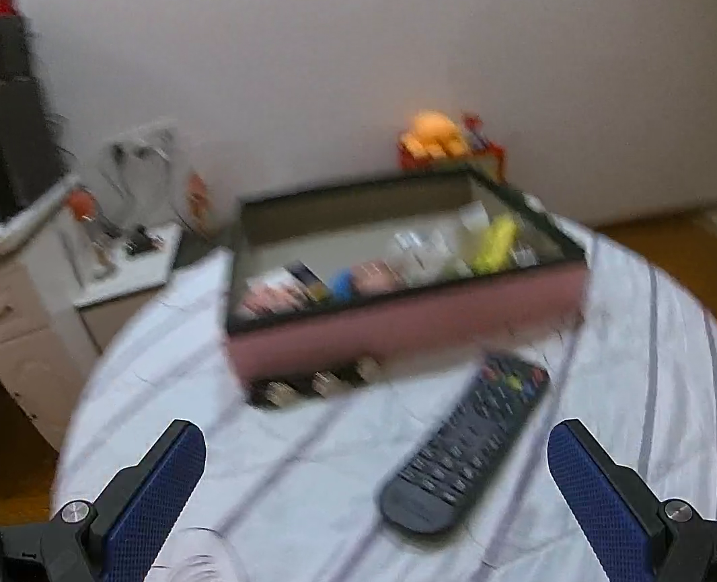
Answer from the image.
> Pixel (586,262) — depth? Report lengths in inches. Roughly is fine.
11 in
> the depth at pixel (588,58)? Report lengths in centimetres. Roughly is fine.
139 cm
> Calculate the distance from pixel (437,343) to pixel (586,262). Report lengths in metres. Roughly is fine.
0.14 m
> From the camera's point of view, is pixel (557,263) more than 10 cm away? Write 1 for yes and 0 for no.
1
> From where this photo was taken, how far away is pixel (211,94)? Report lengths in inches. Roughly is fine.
46 in
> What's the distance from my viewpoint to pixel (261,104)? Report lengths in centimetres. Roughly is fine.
122 cm
